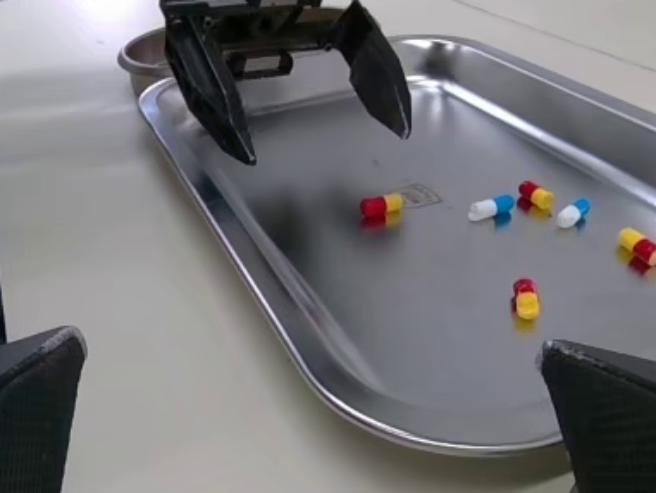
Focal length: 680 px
### In this picture, how far from the camera is the spot at pixel (107, 207)? Answer in cm. Leave out the unit.
31.6

### Camera distance of the spot at pixel (174, 35)? Answer in cm. Leave out the unit.
29.9

### Where along the depth axis is the spot at pixel (216, 261), counting from the camera? Answer in cm. Leave out the unit.
27.3

### Estimate the distance from the camera to the spot at pixel (59, 430). Answer in cm. Leave out the unit.
8.6

### Depth to the spot at pixel (383, 152), please. Answer in cm. Leave out the unit.
35.2

### What is the distance between the camera and the spot at pixel (631, 116)? Answer in cm. Leave out the unit.
32.3

### The spot at pixel (383, 152) is how far from the spot at pixel (216, 261)? Answer in cm. Leave out the unit.
12.0

### Is the spot at pixel (190, 474) less than 40 centimetres away from where the picture was taken? Reply YES or NO.
YES

